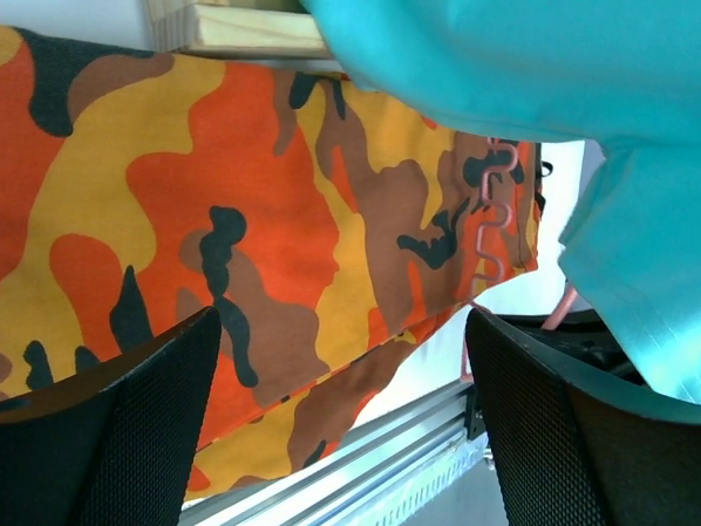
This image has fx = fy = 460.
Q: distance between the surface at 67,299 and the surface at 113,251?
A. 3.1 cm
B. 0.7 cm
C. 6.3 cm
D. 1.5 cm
A. 3.1 cm

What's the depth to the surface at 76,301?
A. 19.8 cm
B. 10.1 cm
A. 19.8 cm

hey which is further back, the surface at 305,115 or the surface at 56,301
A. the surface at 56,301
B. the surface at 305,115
B. the surface at 305,115

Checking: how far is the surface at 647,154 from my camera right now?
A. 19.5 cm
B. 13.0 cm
A. 19.5 cm

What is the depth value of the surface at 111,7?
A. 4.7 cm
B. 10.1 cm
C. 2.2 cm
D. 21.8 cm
D. 21.8 cm

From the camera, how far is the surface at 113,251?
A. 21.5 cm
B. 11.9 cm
A. 21.5 cm

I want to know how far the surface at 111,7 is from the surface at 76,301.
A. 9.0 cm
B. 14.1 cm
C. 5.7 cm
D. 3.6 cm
B. 14.1 cm

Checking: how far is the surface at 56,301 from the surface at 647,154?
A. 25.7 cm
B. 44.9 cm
A. 25.7 cm

